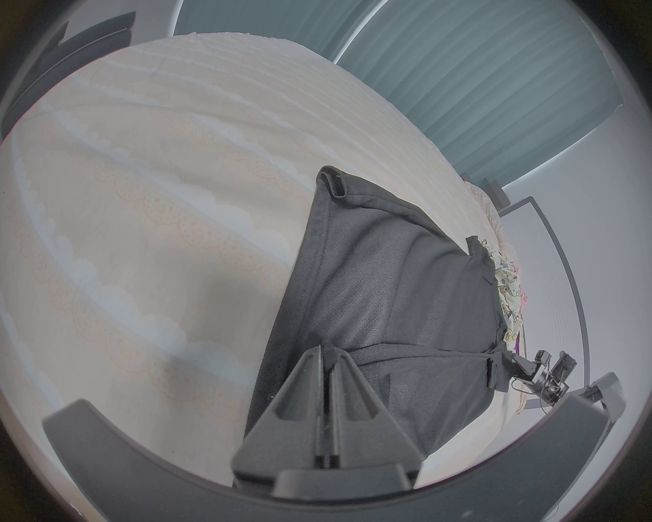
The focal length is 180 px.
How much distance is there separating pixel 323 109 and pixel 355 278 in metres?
0.30

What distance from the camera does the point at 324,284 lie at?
0.12 m

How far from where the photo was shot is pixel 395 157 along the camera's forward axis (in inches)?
12.65

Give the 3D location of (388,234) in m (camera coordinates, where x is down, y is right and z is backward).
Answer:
(-0.027, 0.065, -0.176)

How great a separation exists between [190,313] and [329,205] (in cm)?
12.8

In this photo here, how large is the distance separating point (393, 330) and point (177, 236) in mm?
169

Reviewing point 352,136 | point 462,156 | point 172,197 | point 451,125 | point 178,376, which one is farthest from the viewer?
point 462,156

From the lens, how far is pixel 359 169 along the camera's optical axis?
0.22 meters

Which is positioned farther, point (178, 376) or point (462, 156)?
point (462, 156)

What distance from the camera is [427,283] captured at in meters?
0.19

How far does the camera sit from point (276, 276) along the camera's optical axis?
0.11m

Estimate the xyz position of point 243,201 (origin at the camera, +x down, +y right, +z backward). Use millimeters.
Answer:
(-41, -57, -113)

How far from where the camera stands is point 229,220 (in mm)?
104

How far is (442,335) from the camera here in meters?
0.17

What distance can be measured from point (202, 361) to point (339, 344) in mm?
80

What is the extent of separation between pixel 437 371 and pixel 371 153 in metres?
0.32

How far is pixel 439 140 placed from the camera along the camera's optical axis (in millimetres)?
1118

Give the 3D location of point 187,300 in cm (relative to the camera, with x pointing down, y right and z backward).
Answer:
(2.1, -7.1, -7.6)

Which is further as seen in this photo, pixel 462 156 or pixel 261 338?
pixel 462 156

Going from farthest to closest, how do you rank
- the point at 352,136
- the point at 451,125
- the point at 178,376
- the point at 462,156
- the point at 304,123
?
1. the point at 462,156
2. the point at 451,125
3. the point at 352,136
4. the point at 304,123
5. the point at 178,376

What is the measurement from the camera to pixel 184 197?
9.1cm

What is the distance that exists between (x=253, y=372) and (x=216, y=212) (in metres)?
0.10

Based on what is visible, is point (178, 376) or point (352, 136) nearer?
point (178, 376)
